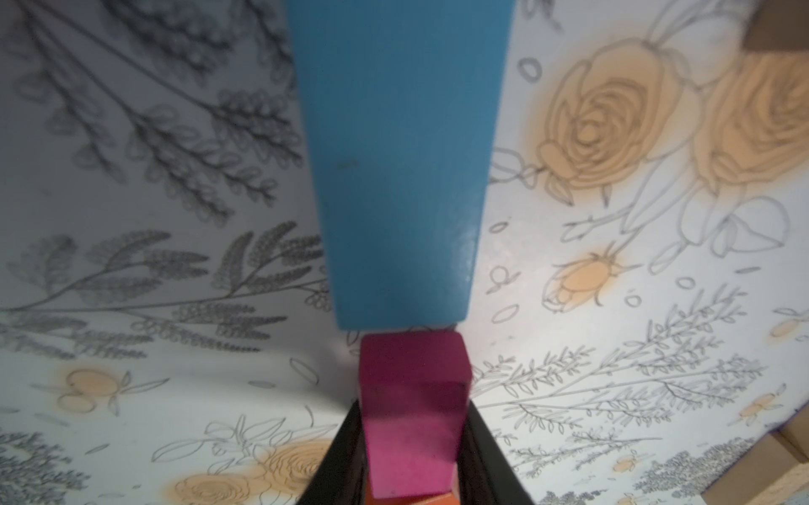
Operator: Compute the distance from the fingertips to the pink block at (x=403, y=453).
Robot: ~0.014 m
